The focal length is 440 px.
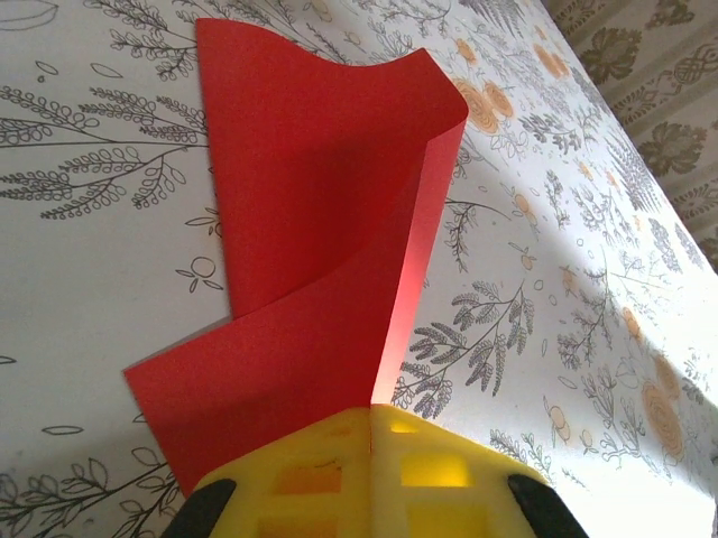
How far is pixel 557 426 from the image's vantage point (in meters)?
0.171

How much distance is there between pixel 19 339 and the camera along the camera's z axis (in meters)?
0.078

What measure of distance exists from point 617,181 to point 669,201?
21.1 centimetres

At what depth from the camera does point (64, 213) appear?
0.301ft

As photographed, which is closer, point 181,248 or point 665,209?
point 181,248

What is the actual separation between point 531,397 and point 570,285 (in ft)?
0.297

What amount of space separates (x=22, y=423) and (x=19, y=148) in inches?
2.23

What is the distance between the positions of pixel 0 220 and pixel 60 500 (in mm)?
53

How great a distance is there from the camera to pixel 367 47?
20.4cm

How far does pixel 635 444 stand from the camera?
0.205m

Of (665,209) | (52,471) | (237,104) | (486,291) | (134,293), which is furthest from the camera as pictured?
(665,209)

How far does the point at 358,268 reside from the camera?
116 mm

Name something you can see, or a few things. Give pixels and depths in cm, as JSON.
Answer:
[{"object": "paper", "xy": [314, 224], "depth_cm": 12.4}]

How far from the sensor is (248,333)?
0.100 meters

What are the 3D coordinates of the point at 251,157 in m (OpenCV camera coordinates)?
(-0.032, -0.032, 0.125)

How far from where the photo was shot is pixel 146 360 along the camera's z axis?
90 millimetres

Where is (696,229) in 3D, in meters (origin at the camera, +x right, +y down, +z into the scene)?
(0.407, -0.049, 0.527)

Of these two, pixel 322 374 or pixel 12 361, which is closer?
pixel 12 361
